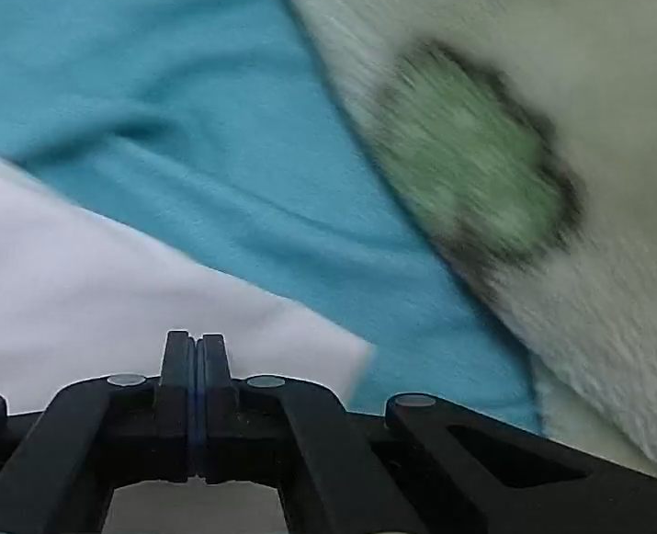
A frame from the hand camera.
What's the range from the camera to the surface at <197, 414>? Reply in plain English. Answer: Relative to the camera, the surface at <197, 414> sits at a depth of 10.9 cm.
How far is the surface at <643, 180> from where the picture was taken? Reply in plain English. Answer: In camera coordinates, the surface at <643, 180> has a depth of 16.9 cm.
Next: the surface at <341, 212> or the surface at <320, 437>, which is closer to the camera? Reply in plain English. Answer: In this photo, of the surface at <341, 212> and the surface at <320, 437>, the one closer to the camera is the surface at <320, 437>.
